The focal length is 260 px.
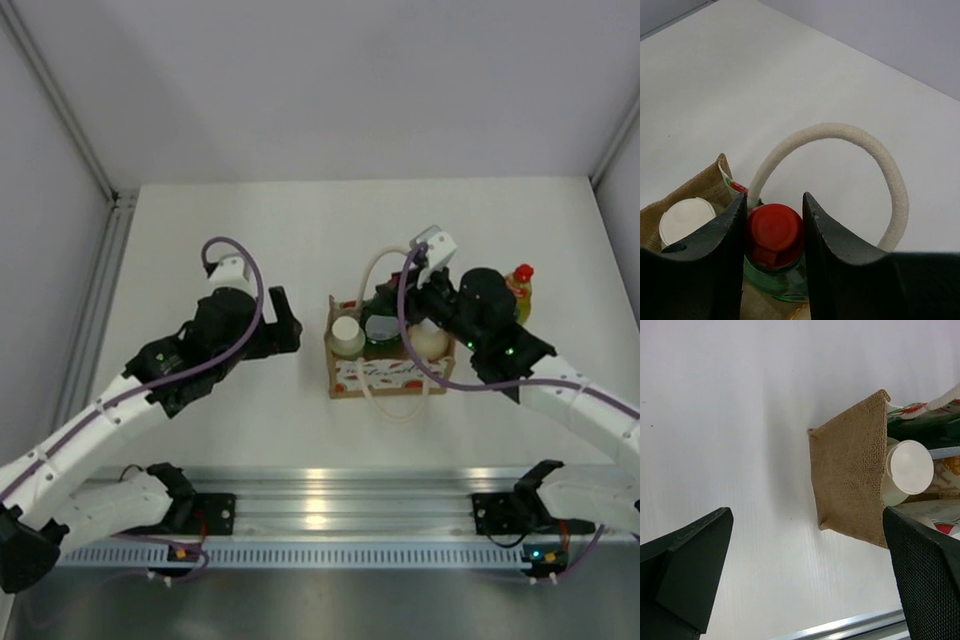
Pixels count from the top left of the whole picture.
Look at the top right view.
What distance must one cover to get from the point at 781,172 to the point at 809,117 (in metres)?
0.127

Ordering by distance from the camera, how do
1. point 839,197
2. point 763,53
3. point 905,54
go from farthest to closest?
1. point 763,53
2. point 905,54
3. point 839,197

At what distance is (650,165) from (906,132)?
1.454 ft

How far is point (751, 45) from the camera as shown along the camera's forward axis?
1.922 feet

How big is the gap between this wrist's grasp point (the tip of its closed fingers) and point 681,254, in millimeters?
84

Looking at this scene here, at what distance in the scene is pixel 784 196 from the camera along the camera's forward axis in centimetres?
39.6

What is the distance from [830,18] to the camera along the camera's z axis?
0.585 metres

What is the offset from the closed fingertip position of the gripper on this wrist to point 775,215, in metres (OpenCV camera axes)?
(0.002, 0.004, -0.029)

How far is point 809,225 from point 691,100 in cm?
45.4

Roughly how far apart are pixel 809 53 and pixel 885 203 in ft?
1.201

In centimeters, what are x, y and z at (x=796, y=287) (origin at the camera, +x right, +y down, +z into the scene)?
(-0.2, 7.2, 14.6)

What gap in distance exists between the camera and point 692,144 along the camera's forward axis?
43.4cm

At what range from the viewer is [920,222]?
388 mm

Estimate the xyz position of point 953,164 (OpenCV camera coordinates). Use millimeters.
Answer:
(254, 7, 446)

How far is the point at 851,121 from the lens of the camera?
0.483m

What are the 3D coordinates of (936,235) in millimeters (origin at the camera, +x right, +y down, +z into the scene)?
(192, 107, 379)

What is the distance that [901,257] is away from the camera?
1.54 inches

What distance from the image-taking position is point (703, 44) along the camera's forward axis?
22.87 inches

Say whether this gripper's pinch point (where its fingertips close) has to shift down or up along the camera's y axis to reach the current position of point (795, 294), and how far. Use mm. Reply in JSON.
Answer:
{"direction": "down", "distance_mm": 56}

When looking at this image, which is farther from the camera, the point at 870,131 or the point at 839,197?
the point at 870,131

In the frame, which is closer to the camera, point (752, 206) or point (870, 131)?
point (752, 206)

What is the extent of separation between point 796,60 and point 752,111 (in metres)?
0.171

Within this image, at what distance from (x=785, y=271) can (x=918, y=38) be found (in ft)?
1.686

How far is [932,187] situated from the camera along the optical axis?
1.381 ft

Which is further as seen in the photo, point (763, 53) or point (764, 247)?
point (763, 53)

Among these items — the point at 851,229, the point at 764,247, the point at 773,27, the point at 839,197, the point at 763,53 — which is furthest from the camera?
the point at 773,27

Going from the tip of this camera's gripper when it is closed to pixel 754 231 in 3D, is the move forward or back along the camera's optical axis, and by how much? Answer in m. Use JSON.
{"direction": "back", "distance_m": 0.033}
